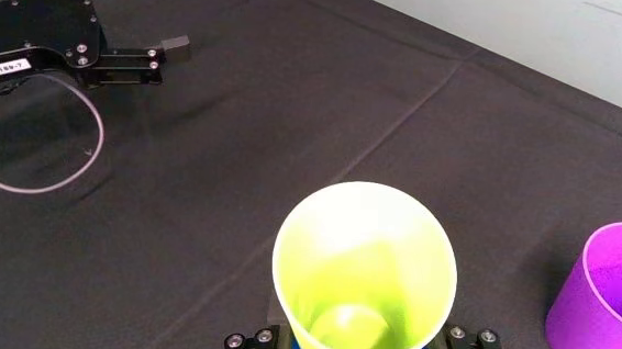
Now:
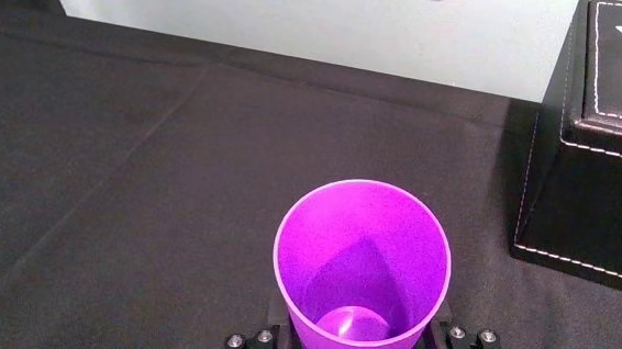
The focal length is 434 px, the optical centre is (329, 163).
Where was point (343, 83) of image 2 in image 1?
[582, 108]
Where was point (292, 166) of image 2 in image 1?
[534, 174]
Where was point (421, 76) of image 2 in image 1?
[620, 99]
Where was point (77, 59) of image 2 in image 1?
[345, 28]
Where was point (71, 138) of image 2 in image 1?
[350, 100]
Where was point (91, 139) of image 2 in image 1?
[366, 105]
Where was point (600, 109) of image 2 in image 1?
out of view
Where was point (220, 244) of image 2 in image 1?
[475, 222]
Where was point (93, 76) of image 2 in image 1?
[360, 47]
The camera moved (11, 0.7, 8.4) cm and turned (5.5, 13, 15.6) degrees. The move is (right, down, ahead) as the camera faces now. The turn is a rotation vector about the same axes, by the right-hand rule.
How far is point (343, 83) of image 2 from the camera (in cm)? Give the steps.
In image 1: (582, 108)
Lens distortion: small
With the camera's turn undone = (582, 108) rotated by (-5.5, -13, -15.6) degrees = (447, 106)
Shift in x = 447 − 343 = 104 px
Pixels from centre = 447 − 329 = 118 px
Depth = (focal length × move right − pixels from centre × move ahead) / shift = (434 × 11 − 118 × 8.4) / 104 = (4774 − 991.2) / 104 = 3782.8 / 104 = 36.4 cm
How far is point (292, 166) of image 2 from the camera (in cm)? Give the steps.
In image 1: (534, 174)
Lens distortion: small
With the camera's turn undone = (534, 174) rotated by (-5.5, -13, -15.6) degrees = (426, 174)
Shift in x = 426 − 292 = 134 px
Pixels from centre = 426 − 329 = 97 px
Depth = (focal length × move right − pixels from centre × move ahead) / shift = (434 × 11 − 97 × 8.4) / 134 = (4774 − 814.8) / 134 = 3959.2 / 134 = 29.5 cm
